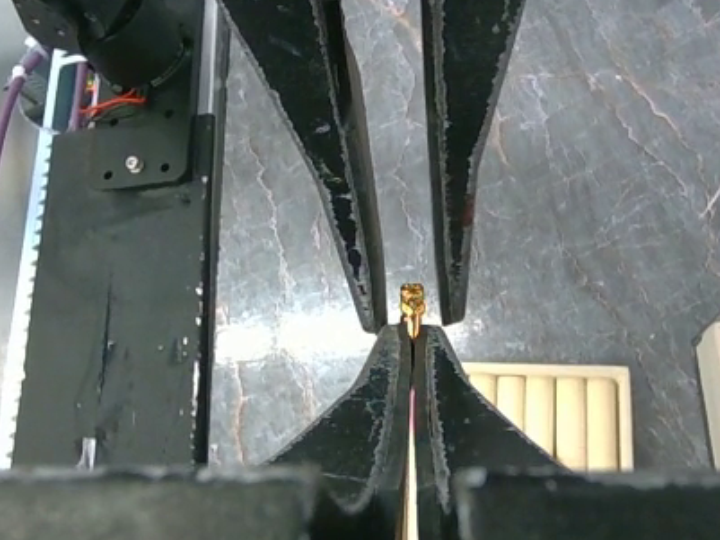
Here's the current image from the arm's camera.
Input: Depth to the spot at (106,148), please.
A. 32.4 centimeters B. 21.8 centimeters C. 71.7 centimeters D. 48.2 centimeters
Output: D. 48.2 centimeters
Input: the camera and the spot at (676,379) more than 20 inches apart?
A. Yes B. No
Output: B. No
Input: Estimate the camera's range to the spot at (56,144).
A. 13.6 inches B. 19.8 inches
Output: B. 19.8 inches
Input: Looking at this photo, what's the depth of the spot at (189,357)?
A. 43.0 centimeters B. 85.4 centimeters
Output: A. 43.0 centimeters
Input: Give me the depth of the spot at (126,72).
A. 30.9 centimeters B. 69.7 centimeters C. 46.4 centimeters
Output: C. 46.4 centimeters
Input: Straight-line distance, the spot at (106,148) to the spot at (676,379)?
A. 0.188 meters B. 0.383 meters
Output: B. 0.383 meters
